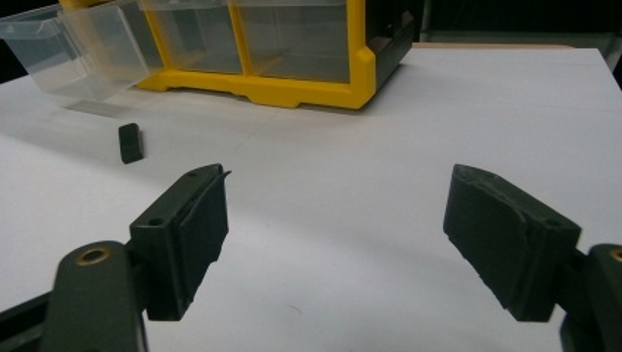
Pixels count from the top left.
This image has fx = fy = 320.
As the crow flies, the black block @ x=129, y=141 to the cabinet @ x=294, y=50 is 0.168 m.
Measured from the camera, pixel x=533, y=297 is 0.071 m away.
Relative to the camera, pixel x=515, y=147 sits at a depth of 0.225 m.
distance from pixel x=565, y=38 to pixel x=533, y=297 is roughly 1.604 m
